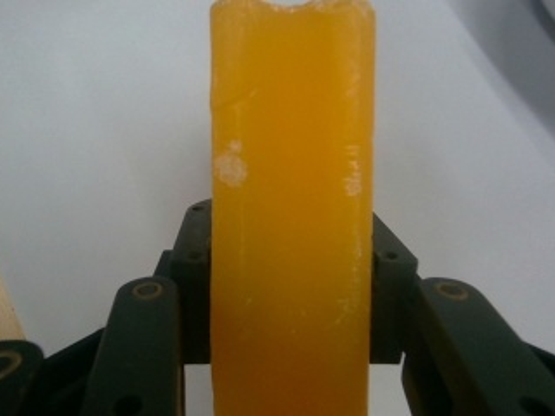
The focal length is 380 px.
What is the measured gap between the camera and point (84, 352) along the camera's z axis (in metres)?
0.06

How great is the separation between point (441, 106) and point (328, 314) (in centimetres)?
14.8

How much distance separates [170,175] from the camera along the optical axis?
16.5 centimetres

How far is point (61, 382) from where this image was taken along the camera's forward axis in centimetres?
5.9

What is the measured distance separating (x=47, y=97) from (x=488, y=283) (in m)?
0.21

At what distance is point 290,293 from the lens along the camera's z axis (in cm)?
7.1

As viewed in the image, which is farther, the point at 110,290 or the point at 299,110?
the point at 110,290

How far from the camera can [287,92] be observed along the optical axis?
68mm

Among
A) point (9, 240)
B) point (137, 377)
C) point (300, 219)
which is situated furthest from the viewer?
point (9, 240)

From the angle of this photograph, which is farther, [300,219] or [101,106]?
[101,106]

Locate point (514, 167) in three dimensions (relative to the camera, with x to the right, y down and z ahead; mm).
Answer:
(109, -19, 185)

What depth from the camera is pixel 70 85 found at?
0.541 ft

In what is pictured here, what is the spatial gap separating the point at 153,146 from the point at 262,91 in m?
0.11

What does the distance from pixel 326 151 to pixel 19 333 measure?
0.15 meters

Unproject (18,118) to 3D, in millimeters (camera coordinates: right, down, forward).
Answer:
(-117, -40, 160)

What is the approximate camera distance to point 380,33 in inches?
7.35

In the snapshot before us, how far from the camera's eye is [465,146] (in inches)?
7.21

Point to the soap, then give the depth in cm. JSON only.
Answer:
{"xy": [292, 215], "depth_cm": 7.0}
